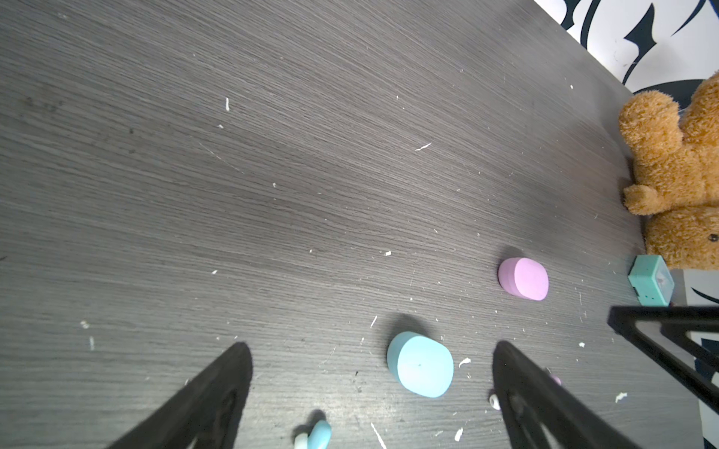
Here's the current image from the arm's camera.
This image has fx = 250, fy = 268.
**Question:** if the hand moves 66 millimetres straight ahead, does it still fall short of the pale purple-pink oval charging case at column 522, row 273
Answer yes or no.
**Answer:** Yes.

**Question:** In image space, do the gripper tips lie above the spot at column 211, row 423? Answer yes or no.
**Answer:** Yes.

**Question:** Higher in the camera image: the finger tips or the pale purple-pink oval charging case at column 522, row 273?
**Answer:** The pale purple-pink oval charging case at column 522, row 273 is higher in the camera image.

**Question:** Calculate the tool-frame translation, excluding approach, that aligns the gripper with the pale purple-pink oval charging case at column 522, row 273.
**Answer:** Move 170 millimetres right and 88 millimetres down.

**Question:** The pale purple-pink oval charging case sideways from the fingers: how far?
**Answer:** From here, 170 millimetres right.

